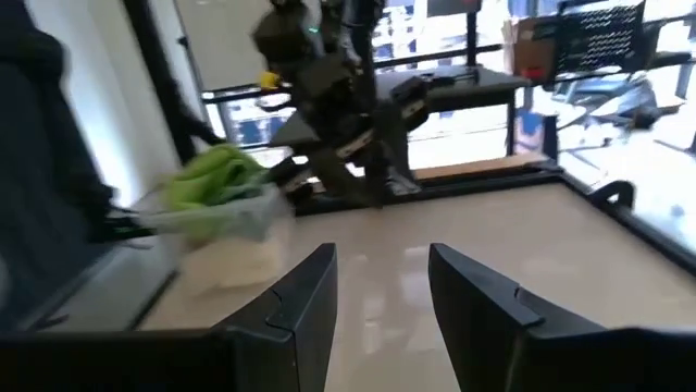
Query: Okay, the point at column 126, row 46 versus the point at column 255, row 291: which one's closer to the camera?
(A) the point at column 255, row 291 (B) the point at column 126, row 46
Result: (A) the point at column 255, row 291
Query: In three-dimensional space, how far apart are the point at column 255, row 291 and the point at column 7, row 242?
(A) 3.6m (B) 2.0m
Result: (B) 2.0m
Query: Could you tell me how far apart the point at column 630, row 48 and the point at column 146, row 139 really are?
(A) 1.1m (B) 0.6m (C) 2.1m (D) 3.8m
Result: (D) 3.8m
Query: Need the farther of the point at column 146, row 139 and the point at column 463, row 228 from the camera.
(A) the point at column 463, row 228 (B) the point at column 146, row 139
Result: (B) the point at column 146, row 139
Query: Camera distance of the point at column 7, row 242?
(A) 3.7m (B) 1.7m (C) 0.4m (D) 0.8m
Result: (B) 1.7m
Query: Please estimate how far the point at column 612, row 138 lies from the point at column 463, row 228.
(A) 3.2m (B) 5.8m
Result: (A) 3.2m
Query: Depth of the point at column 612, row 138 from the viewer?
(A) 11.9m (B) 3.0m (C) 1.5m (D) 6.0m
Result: (B) 3.0m
